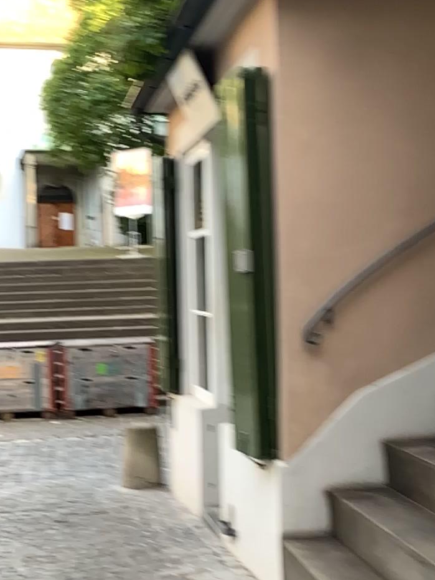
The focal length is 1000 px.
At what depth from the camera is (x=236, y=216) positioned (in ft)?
14.4

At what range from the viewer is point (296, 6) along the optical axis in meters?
4.25

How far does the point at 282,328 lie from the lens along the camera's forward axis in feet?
13.8

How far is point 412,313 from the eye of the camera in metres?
4.32

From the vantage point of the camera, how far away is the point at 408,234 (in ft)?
14.2

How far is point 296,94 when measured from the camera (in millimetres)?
4236

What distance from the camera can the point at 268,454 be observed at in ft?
13.8

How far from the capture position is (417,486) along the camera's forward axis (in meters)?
4.00

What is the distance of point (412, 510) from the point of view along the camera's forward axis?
3912mm
